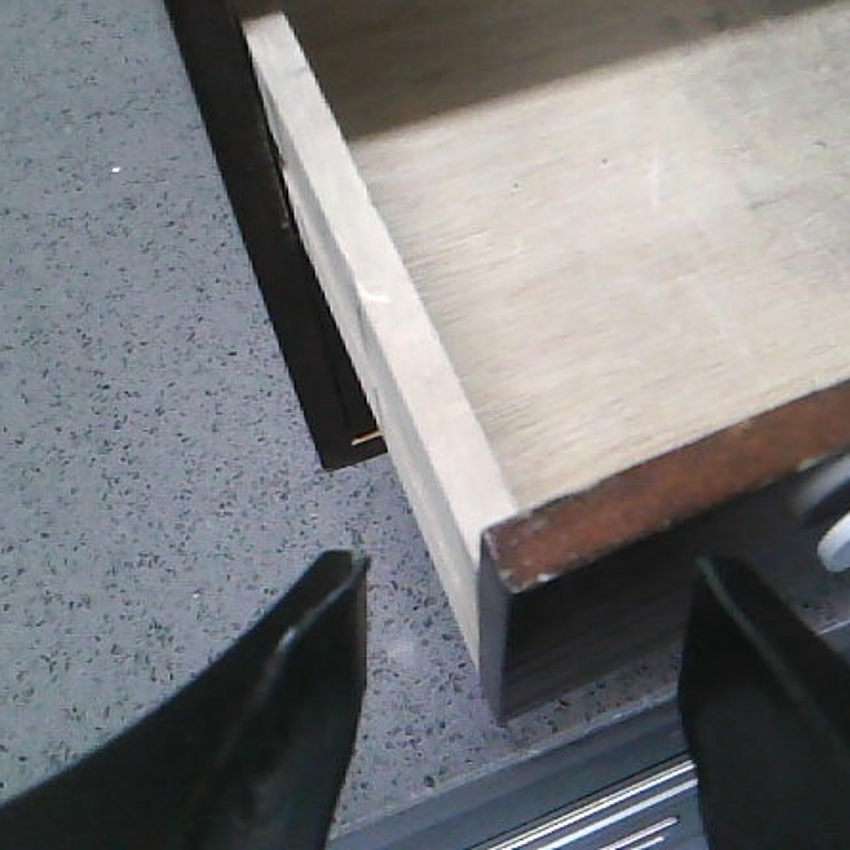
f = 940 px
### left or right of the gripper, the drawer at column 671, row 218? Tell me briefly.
The answer is right.

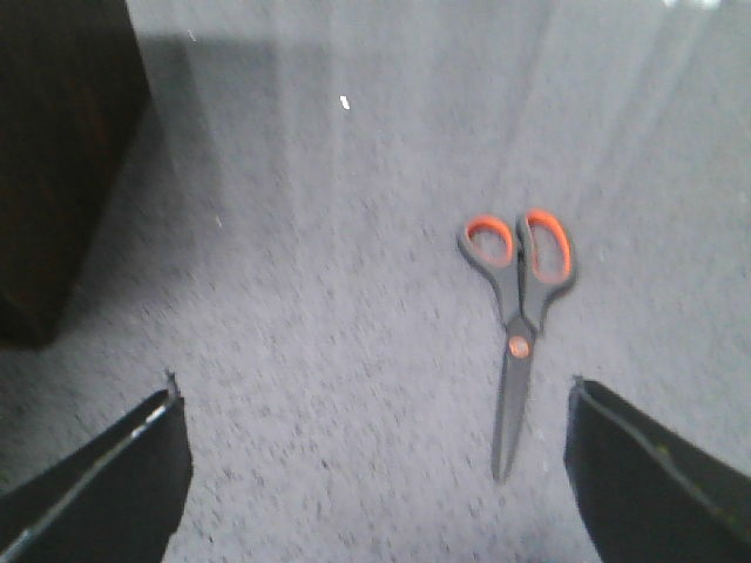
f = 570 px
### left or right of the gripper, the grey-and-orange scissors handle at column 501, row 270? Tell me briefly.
The answer is right.

